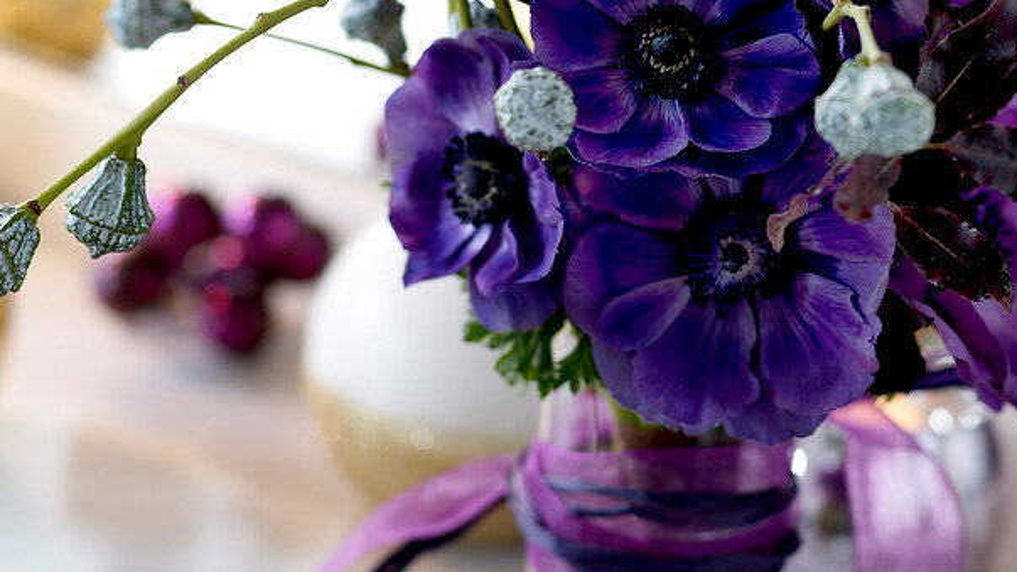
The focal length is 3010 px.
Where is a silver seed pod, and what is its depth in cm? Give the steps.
Location: (872, 113)
Edge pixels: (815, 102), (931, 122)
Size in the image = sqrt((931 - 815)^2 + (122 - 102)^2) = 118 px
Actual size ≈ 2.6 cm
Distance = focal length * actual size / size in the image = 3010 * 2.6 / 118 = 66.3 cm
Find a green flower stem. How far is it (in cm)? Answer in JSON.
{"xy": [236, 44], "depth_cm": 74.3}
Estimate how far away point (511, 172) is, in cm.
77.4
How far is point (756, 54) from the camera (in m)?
0.747
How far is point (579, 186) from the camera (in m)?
0.777
